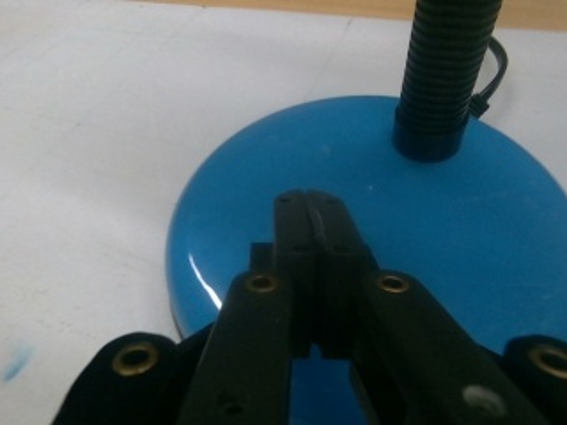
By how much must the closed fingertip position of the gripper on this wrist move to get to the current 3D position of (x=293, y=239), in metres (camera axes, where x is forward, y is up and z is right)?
(-0.029, 0.001, -0.004)

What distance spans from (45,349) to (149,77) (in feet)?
0.576

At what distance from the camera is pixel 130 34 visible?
0.287 metres

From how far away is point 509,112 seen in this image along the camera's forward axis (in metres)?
0.190

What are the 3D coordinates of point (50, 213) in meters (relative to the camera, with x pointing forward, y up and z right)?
(0.176, 0.000, -0.109)

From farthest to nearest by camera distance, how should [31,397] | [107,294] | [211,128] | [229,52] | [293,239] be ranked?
[229,52] > [211,128] > [107,294] > [31,397] > [293,239]

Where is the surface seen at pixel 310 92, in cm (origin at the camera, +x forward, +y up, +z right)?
(21.7, 6.7, 1.5)

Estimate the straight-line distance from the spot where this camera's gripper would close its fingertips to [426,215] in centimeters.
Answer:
4.2

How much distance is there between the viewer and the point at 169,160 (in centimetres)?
19.2

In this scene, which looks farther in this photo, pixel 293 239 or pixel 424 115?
pixel 424 115

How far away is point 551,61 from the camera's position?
21.5cm

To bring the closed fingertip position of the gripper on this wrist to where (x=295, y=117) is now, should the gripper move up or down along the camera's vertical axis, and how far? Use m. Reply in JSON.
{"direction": "up", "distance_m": 0.046}

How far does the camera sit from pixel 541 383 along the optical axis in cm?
5.4

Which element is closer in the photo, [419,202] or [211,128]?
[419,202]

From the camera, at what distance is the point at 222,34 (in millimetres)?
273

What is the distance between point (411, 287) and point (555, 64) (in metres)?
0.211

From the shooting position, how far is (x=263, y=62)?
0.793 ft

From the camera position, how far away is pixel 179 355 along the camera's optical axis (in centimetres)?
6.1

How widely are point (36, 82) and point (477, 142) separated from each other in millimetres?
272

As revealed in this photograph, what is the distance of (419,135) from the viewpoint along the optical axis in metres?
0.134

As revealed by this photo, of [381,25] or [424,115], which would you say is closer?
[424,115]

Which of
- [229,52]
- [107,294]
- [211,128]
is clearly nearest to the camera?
[107,294]

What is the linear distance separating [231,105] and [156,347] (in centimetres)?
17.7

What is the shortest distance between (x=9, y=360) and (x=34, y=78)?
0.205 meters

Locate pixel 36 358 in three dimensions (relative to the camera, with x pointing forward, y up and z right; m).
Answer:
(0.132, -0.051, -0.087)

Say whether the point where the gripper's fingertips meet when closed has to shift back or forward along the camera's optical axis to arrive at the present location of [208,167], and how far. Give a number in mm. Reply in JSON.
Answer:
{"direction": "forward", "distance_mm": 37}

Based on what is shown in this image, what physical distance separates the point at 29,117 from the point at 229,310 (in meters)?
0.232
